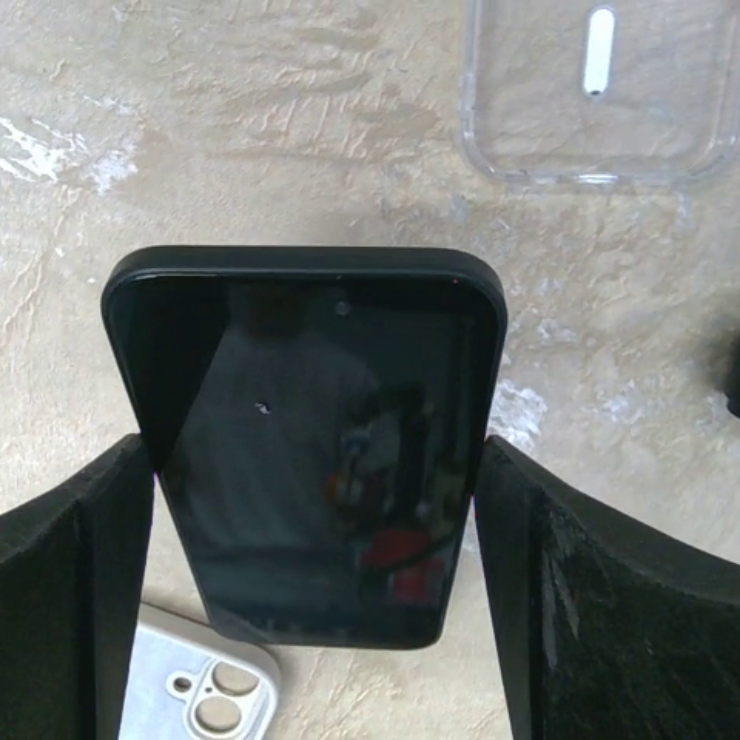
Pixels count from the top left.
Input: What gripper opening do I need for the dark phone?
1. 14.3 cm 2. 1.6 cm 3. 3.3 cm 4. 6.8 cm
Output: 4
